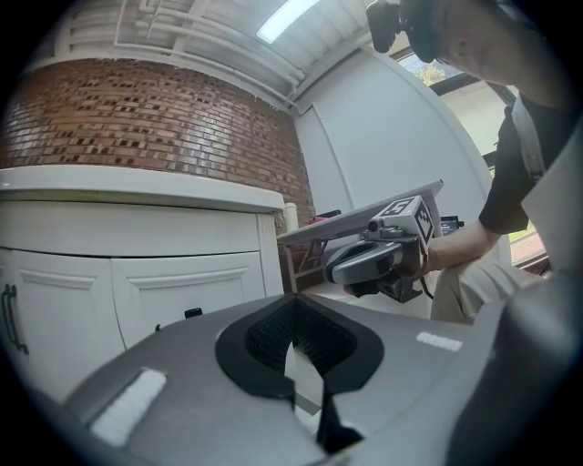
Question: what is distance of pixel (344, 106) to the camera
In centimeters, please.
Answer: Seen from the camera, pixel (344, 106) lies at a depth of 113.1 cm.

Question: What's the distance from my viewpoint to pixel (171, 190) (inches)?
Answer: The range from the camera to pixel (171, 190) is 7.3 in.

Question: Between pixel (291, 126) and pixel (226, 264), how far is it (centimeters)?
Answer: From pixel (226, 264) to pixel (291, 126) it is 194.3 cm.

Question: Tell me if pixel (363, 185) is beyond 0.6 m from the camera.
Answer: yes

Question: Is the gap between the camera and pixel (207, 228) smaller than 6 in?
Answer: no

